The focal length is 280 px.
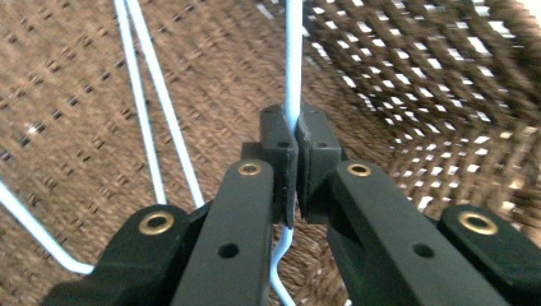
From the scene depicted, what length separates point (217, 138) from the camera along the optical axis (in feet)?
0.611

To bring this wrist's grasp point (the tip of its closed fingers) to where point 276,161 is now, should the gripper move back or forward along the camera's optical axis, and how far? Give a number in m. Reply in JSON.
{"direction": "back", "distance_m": 0.019}

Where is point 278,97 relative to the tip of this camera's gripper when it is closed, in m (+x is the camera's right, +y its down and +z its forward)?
(0.001, -0.036, 0.095)

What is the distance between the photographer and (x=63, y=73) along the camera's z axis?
16.4 cm

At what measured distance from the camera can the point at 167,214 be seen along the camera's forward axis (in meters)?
0.066

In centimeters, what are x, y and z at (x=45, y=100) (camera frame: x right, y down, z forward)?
(-13.1, -3.1, 15.9)

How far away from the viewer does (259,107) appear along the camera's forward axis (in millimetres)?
198

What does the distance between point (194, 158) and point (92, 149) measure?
2.33 inches

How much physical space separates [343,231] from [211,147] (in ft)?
0.408

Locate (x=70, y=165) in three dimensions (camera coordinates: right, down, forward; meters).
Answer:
(-0.116, 0.007, 0.159)

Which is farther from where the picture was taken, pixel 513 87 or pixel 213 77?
pixel 213 77

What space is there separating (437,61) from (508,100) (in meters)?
0.040

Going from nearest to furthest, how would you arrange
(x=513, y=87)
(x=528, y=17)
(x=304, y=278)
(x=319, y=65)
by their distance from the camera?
(x=528, y=17)
(x=513, y=87)
(x=304, y=278)
(x=319, y=65)

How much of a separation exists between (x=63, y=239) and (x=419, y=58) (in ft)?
0.744

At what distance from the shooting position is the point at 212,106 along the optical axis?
0.618ft

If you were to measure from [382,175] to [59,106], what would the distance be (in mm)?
180

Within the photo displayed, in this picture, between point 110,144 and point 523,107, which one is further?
point 110,144

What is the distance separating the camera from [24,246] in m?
0.149

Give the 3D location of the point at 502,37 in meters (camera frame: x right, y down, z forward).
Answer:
(0.106, -0.053, 0.126)

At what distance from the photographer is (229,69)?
0.194m

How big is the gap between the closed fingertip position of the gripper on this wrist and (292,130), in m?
0.006

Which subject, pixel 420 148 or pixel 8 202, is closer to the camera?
pixel 8 202

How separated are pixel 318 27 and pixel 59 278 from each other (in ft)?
0.720

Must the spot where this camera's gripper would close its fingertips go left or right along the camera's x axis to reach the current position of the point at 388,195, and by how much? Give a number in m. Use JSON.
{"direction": "right", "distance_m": 0.025}

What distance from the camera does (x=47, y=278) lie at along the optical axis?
15.0cm

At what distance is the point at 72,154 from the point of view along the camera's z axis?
16.0 centimetres

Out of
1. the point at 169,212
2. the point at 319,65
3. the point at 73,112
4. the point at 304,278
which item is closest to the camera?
the point at 169,212
